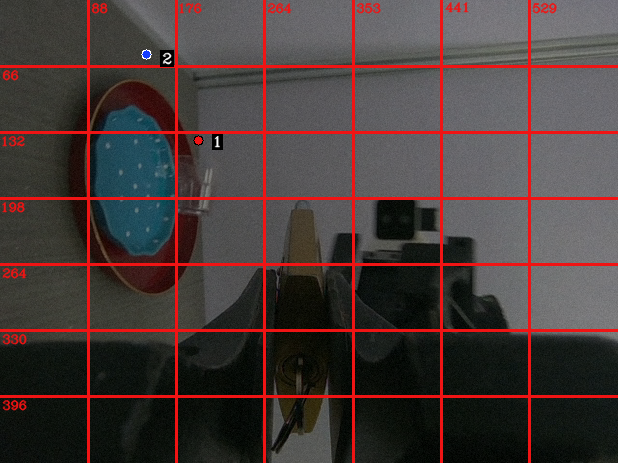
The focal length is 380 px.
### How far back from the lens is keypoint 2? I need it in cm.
58.9

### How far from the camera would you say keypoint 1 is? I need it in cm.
79.3

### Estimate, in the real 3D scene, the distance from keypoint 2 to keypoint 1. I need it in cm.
22.2

